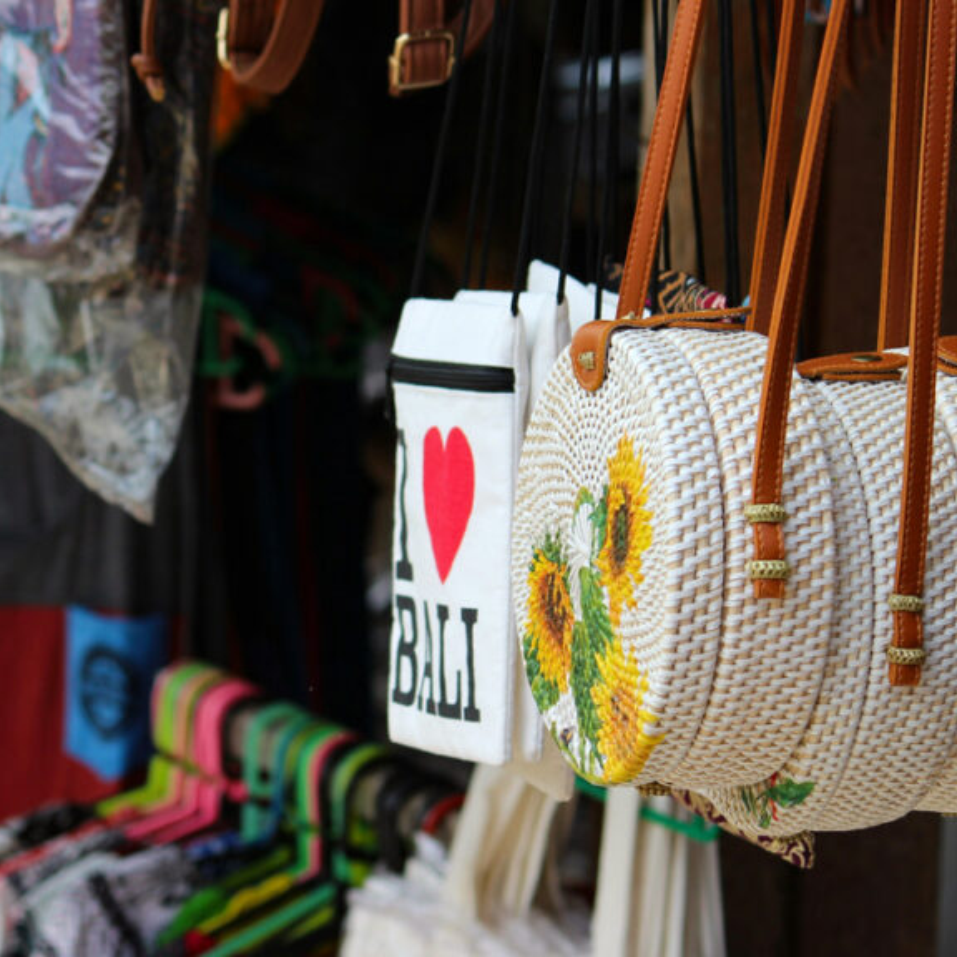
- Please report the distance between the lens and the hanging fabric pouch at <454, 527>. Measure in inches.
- 35.7 in
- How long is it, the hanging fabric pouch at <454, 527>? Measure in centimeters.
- 18.8 cm
